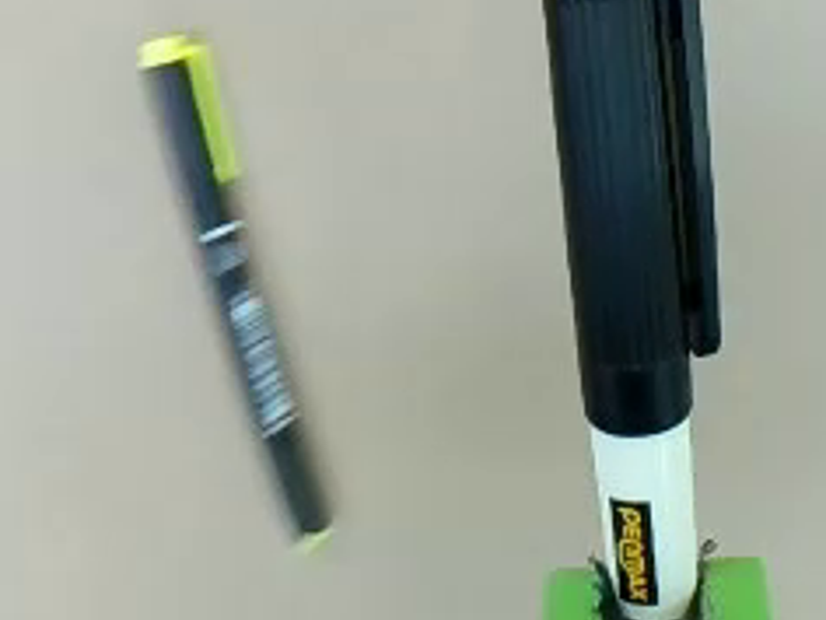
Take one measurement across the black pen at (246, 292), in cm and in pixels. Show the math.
Real size ≈ 13.4 cm
Edges: (167, 35), (321, 534)
Size in the image = √((321 - 167)² + (534 - 35)²) = 522 px
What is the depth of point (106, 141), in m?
0.303
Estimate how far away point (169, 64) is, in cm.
29.1
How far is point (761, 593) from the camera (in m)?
0.137
